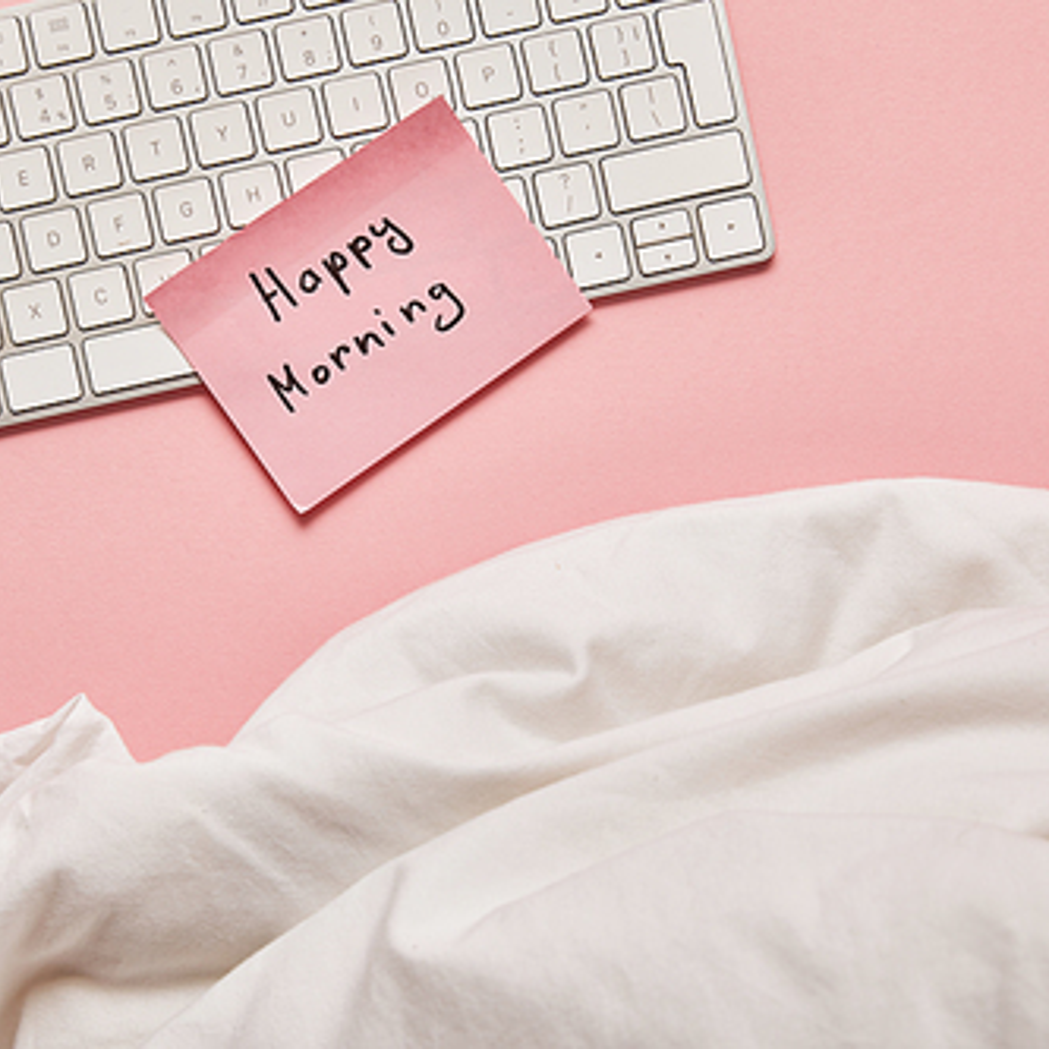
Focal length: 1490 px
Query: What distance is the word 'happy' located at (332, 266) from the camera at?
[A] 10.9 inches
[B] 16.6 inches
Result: B
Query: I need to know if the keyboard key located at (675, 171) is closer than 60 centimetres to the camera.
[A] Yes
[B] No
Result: A
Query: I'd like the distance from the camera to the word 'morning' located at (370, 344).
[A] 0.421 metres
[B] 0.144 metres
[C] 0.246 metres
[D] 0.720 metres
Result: A
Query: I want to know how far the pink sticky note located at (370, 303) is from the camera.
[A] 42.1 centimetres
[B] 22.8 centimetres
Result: A
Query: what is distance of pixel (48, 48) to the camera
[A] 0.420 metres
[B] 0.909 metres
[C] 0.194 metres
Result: A
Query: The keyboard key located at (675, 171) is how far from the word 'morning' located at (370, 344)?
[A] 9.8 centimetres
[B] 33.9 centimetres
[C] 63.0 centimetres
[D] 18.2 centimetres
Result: A
